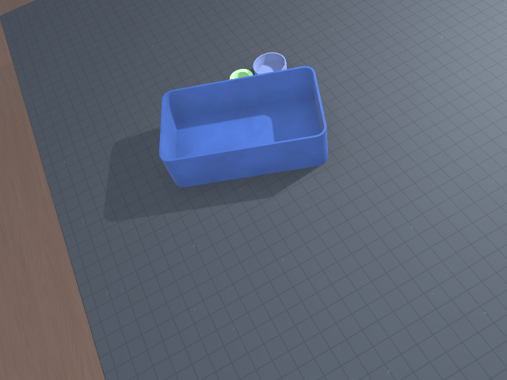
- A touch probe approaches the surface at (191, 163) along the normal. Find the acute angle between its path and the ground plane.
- ~0°.
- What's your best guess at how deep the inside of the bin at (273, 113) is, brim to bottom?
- ~8 cm.
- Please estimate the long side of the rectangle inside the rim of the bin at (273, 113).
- ~28 cm.
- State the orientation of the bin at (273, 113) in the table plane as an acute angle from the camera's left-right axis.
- ~4°.
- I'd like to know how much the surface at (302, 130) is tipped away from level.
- ~0°.
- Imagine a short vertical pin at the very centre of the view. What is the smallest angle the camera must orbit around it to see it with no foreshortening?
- ~56°.
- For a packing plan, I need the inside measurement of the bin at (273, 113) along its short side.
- ~16 cm.
